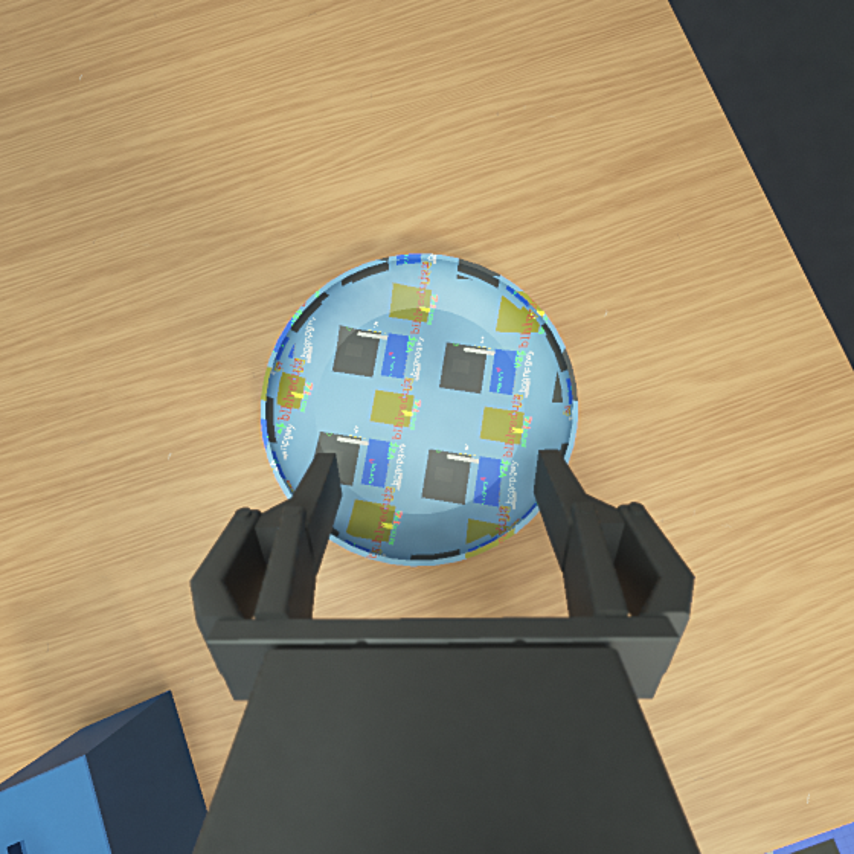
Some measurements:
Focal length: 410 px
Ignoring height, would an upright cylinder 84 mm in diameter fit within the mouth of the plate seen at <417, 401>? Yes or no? Yes.
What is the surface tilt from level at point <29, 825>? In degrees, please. 0 degrees.
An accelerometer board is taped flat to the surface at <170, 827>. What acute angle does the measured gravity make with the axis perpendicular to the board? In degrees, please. 90 degrees.
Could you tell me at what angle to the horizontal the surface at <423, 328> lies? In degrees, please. 0 degrees.
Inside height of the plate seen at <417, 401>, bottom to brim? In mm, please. 16 mm.
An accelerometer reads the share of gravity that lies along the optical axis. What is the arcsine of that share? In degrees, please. 82 degrees.
